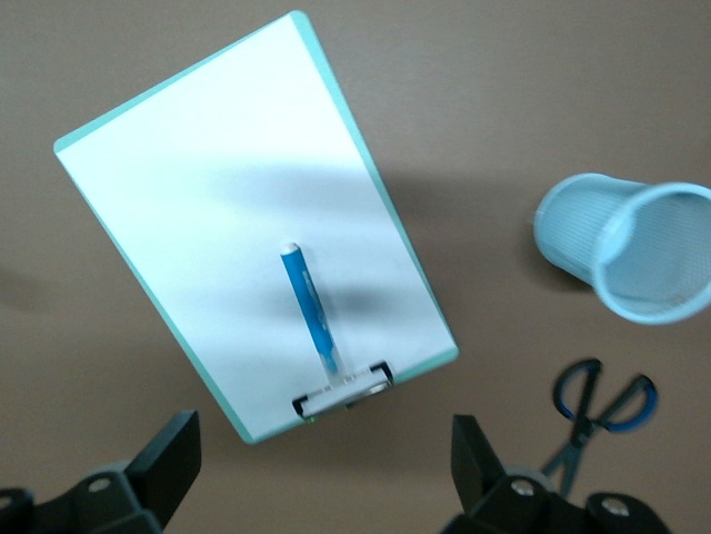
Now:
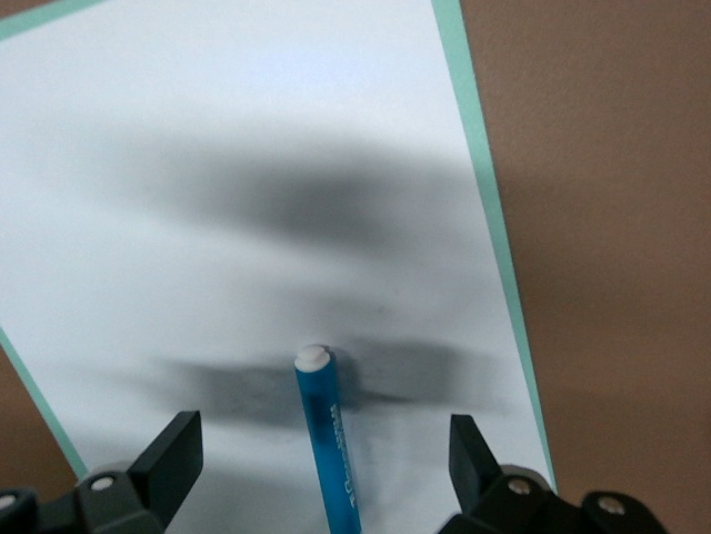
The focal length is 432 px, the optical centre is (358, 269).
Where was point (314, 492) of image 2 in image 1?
[305, 330]
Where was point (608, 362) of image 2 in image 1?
[449, 229]
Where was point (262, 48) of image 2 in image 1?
[237, 96]
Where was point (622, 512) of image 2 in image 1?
on the gripper
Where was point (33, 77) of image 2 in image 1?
[134, 129]
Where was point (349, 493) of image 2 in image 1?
[321, 323]
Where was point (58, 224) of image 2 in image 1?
[152, 199]
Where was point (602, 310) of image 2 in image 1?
[438, 201]
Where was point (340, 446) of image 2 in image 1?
[310, 290]
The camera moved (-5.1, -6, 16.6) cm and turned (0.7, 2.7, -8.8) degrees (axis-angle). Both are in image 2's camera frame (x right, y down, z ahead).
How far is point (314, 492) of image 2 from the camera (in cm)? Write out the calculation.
Match in image 1: (305, 330)
Lens distortion: small
With the camera's turn undone = (305, 330) rotated by (-0.7, -2.7, 8.8) degrees = (275, 325)
Parallax in y = 325 - 492 = -167 px
Pixels from centre = 325 - 269 = 56 px
Depth = (focal length * move down - pixels from centre * move ahead) / parallax = (432 * (-6) - 56 * 16.6) / (-167) = (-2592 - 929.6) / (-167) = -3521.6 / (-167) = 21.1 cm
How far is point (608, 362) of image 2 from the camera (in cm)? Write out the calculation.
Match in image 1: (449, 229)
Lens distortion: small
With the camera's turn undone = (449, 229) rotated by (-0.7, -2.7, 8.8) degrees = (433, 247)
Parallax in x = 433 - 608 = -175 px
Pixels from centre = 433 - 358 = 75 px
Depth = (focal length * move right - pixels from centre * move ahead) / parallax = (432 * (-5.1) - 75 * 16.6) / (-175) = (-2203.2 - 1245) / (-175) = -3448.2 / (-175) = 19.7 cm
